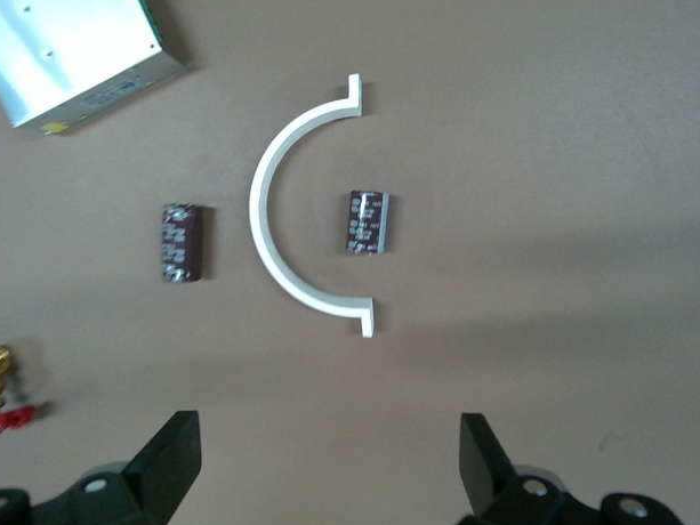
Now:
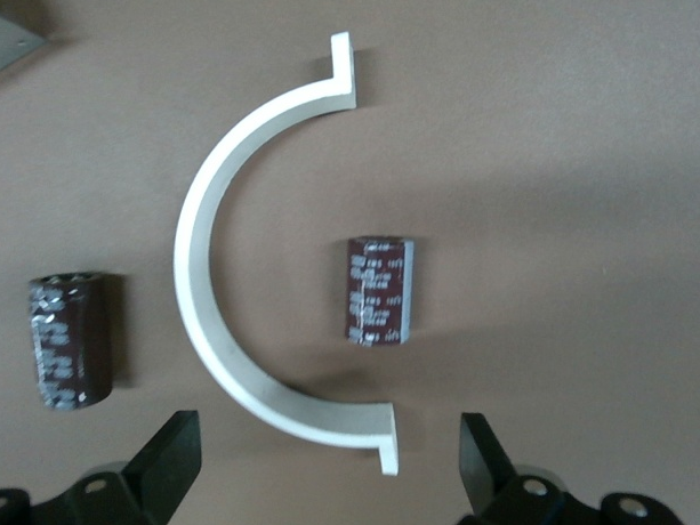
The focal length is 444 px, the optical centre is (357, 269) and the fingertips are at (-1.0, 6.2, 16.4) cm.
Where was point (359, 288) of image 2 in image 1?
[355, 217]
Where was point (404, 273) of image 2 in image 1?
[382, 210]
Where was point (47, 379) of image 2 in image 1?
[168, 262]
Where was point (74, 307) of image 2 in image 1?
[189, 220]
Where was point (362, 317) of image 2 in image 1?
[356, 235]
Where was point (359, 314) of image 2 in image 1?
[354, 233]
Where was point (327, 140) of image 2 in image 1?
[343, 134]
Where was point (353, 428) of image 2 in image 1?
[345, 304]
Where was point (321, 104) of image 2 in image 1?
[340, 112]
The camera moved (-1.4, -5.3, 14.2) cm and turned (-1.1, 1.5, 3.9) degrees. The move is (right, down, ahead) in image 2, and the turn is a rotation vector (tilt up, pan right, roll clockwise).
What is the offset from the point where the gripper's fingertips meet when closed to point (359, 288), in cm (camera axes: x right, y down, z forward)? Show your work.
In image 1: (355, 217)
Lens distortion: small
Corrected for the turn = (355, 217) rotated by (1.1, -1.5, -3.9) degrees = (340, 209)
Shift in y = 209 - 288 = -79 px
Pixels from centre = 209 - 269 = -60 px
Depth = (focal length · move down - pixels from centre · move ahead) / shift = (444 · (-5.3) - (-60) · 14.2) / (-79) = (-2353.2 - (-852)) / (-79) = -1501.2 / (-79) = 19.0 cm
Right of the camera = (x - centre x) · depth / focal length = (359 - 357) · 19.0 / 444 = 0.1 cm
Down from the camera = (y - centre y) · depth / focal length = (288 - 269) · 19.0 / 444 = 0.8 cm
Offset = (right, down, depth) - fingertips = (0.1, 0.8, 19.0) - (-1.0, 6.2, 16.4) = (1.1, -5.4, 2.6) cm
Would the fingertips close on that exact spot? no
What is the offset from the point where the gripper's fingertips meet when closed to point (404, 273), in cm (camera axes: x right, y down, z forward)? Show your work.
In image 1: (382, 210)
Lens distortion: small
Corrected for the turn = (382, 210) rotated by (1.1, -1.5, -3.9) degrees = (366, 200)
Shift in y = 200 - 273 = -73 px
Pixels from centre = 200 - 269 = -69 px
Depth = (focal length · move down - pixels from centre · move ahead) / shift = (444 · (-5.3) - (-69) · 14.2) / (-73) = (-2353.2 - (-979.8)) / (-73) = -1373.4 / (-73) = 18.8 cm
Right of the camera = (x - centre x) · depth / focal length = (404 - 357) · 18.8 / 444 = 2.0 cm
Down from the camera = (y - centre y) · depth / focal length = (273 - 269) · 18.8 / 444 = 0.2 cm
Offset = (right, down, depth) - fingertips = (2.0, 0.2, 18.8) - (-1.0, 6.2, 16.4) = (3.0, -6.0, 2.4) cm
Would the fingertips close on that exact spot? no
